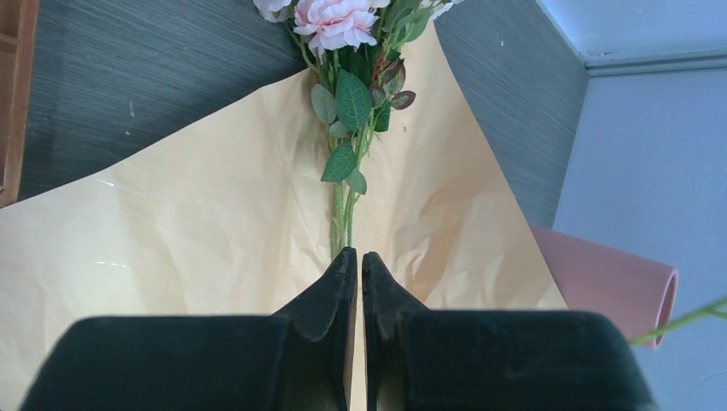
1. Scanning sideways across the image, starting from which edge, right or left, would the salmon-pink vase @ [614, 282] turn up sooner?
Right
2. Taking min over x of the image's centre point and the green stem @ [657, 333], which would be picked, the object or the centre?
The centre
